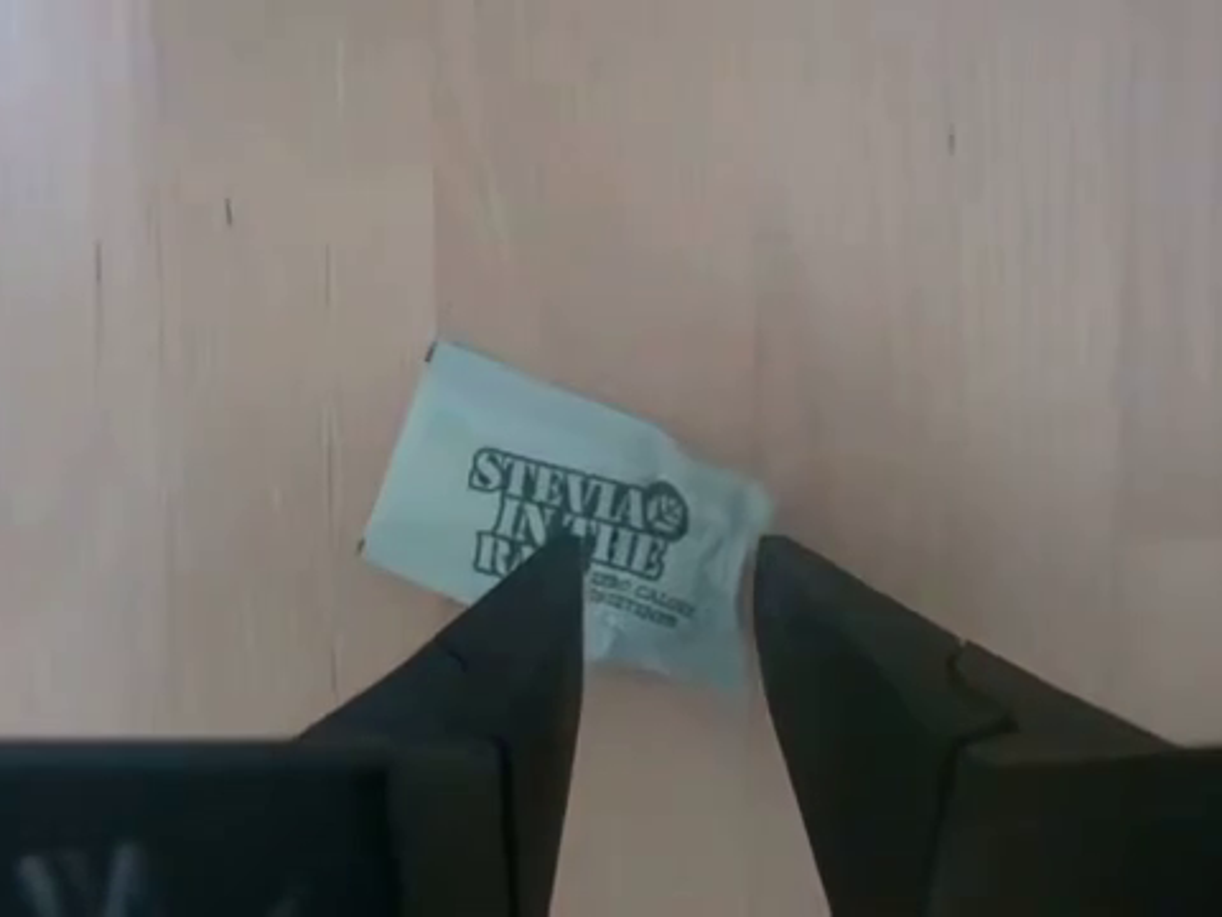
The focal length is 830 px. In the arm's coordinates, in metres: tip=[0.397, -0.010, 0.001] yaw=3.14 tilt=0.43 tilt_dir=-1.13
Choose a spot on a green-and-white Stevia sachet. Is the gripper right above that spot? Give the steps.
Green-and-white Stevia sachet: at (525, 462)
Spot straight below the gripper: (672, 592)
Error right in the picture ≈ -0.022 m
Error up in the picture ≈ 0.019 m
Picture right, in the arm's axes = (cos(yaw), sin(yaw)) = (cos(3.14), sin(3.14)) = (-1.000, 0.002)
Picture up, in the arm's axes = (-sin(yaw), cos(yaw)) = (-0.002, -1.000)
Move = error right · picture right + error up · picture up = -0.022 · (-1.000, 0.002) + 0.019 · (-0.002, -1.000) = (0.022, -0.019) m
New position = tip + move = (0.397, -0.010) + (0.022, -0.019) = (0.419, -0.029) m
Distance to move = √(0.022² + (-0.019)²) = 0.029 m
Lined up (within 0.02 m)? 0.029 ≥ 0.02, so no
